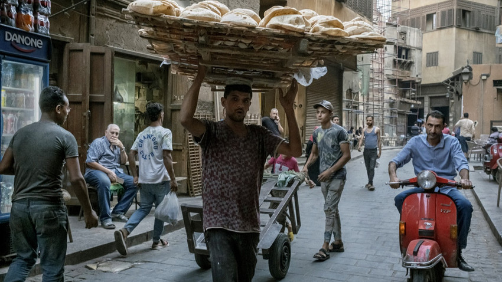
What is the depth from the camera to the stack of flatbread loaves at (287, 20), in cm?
287.1
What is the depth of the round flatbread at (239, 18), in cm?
273.7
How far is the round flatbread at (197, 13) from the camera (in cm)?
269.9
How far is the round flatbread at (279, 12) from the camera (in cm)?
292.6
